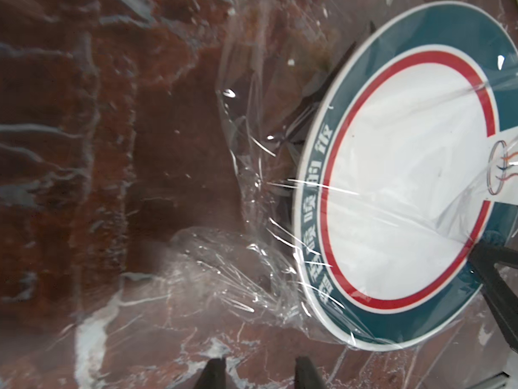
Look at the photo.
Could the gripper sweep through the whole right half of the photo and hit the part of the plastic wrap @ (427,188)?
yes
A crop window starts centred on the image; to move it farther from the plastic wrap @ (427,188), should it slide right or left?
left
